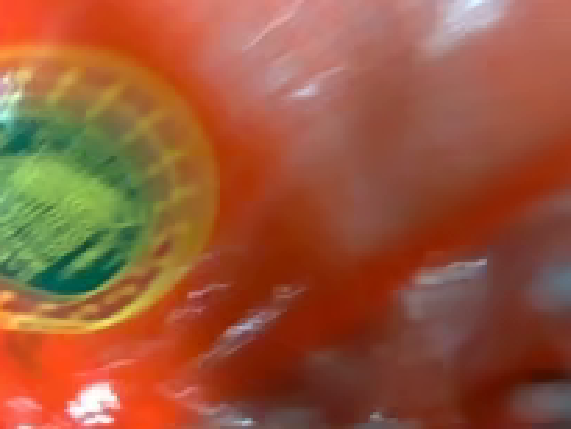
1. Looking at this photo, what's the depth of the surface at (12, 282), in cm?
around 12 cm
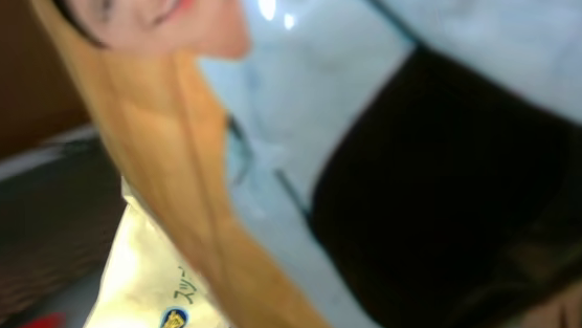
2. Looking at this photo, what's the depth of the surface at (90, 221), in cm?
around 45 cm
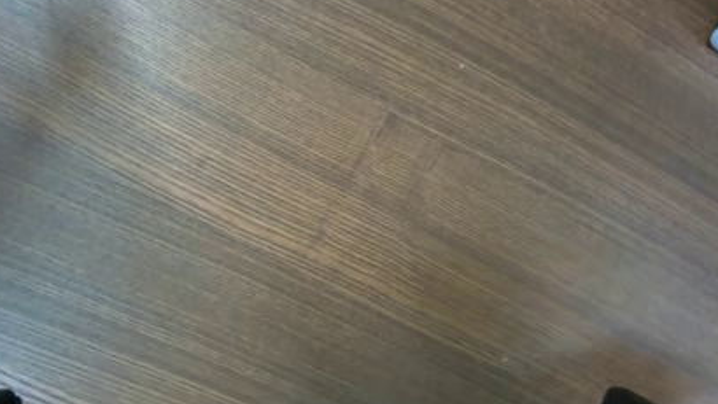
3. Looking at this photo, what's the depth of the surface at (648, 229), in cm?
around 36 cm
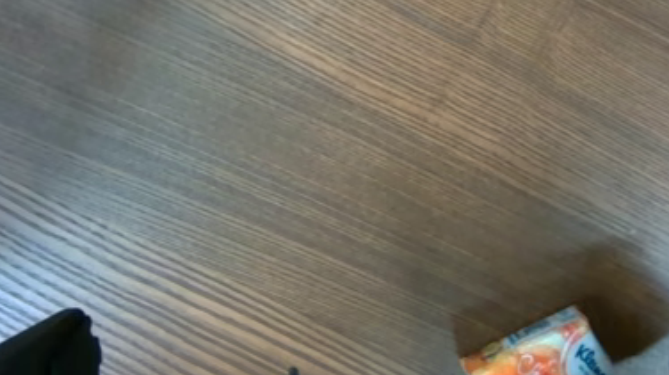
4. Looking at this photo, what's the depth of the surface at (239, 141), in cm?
around 31 cm
